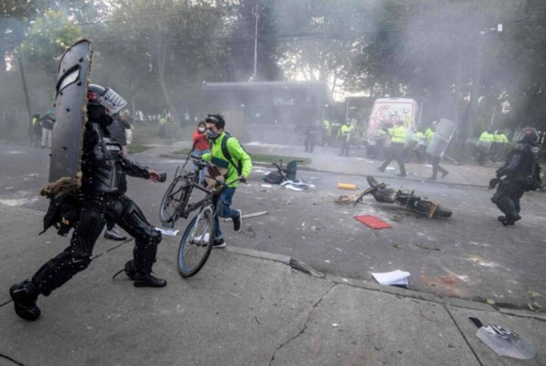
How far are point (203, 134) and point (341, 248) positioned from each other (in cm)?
387

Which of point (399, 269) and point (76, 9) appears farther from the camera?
point (76, 9)

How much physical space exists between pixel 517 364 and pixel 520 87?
1034 inches

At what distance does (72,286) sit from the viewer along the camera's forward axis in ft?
9.57

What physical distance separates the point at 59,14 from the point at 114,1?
699 cm

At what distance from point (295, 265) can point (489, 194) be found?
755cm

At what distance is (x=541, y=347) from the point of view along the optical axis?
2.48m

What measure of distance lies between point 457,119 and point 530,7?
25.0 feet

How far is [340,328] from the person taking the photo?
8.41ft

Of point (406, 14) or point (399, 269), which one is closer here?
point (399, 269)

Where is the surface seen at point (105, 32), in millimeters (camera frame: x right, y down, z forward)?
(-10037, -8998, 19234)

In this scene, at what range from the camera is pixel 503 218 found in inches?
232

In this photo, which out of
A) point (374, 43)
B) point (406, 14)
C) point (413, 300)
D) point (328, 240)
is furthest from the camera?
point (374, 43)

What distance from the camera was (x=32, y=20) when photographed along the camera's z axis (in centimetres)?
1550

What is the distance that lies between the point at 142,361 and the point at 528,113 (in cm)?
3104

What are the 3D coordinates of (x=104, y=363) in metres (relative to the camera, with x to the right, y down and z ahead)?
(-1.09, 1.17, 2.08)

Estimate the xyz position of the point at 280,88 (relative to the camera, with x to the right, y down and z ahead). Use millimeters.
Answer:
(414, -5578, 18875)

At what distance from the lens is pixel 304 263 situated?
12.4 ft

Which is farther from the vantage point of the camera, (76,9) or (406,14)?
(76,9)

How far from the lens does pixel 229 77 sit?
28.2 meters

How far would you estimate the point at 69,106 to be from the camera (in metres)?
2.28

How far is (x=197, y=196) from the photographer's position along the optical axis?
22.3 ft

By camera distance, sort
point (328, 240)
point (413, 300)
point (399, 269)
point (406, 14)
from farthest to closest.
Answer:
point (406, 14) > point (328, 240) > point (399, 269) > point (413, 300)
